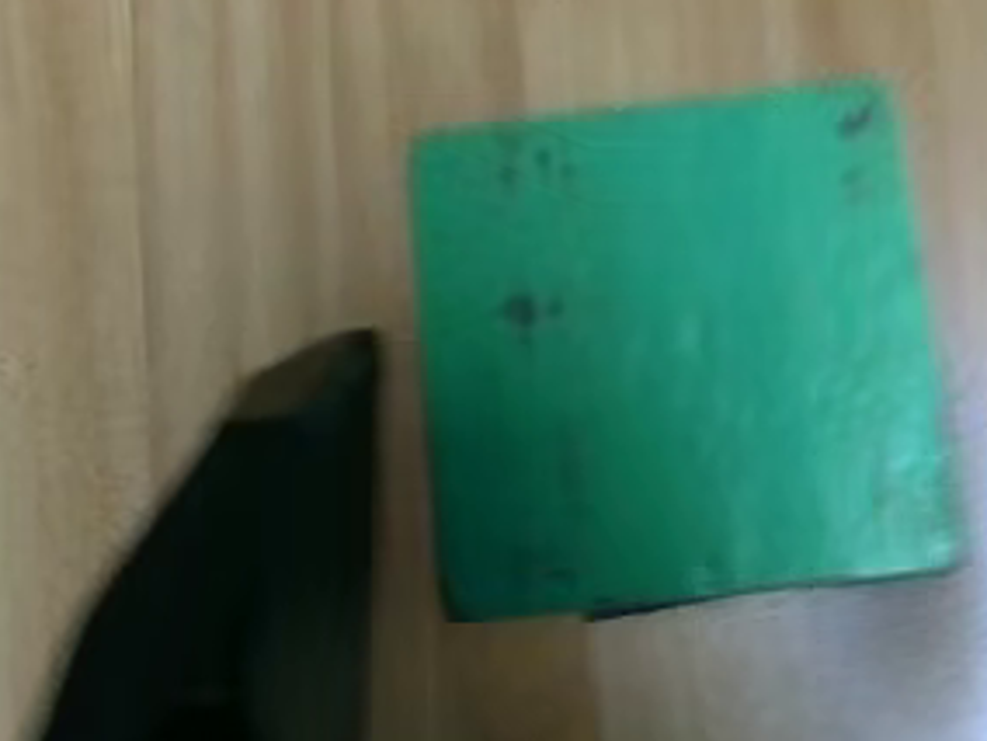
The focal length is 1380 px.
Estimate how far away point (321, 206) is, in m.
0.20
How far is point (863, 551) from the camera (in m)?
0.12
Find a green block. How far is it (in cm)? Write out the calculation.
Pixel: (682, 373)
Endpoints: (425, 383), (929, 322)
Size in the image = √((929 - 425)² + (383 - 322)²) = 508 px
Actual size ≈ 4.4 cm
Distance from the camera = focal length × actual size / size in the image = 1380 × 4.4 / 508 = 12.0 cm
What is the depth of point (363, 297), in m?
0.20
